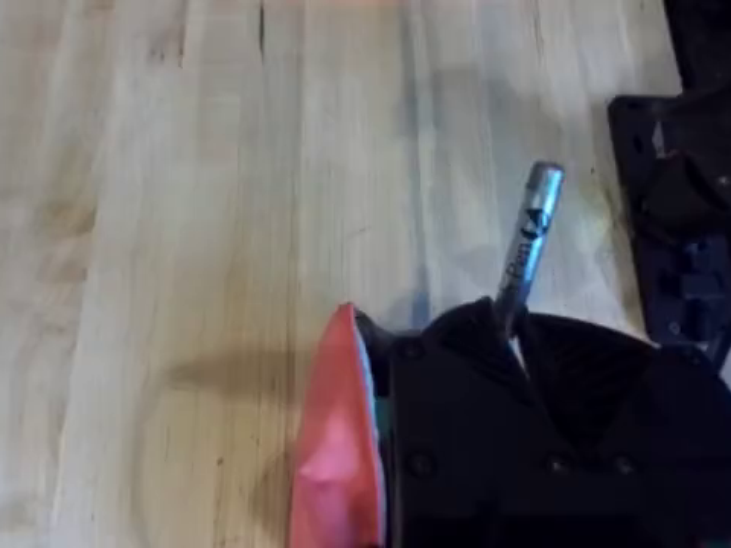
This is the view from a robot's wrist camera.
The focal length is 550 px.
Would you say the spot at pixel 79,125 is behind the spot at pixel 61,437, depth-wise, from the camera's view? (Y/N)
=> Y
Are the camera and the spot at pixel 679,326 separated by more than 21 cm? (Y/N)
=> Y
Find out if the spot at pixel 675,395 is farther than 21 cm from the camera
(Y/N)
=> N
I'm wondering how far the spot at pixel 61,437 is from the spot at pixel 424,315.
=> 23.9 cm
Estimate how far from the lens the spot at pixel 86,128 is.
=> 40.9 cm
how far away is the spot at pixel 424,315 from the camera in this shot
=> 38.1 cm
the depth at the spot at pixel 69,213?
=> 38.7 cm
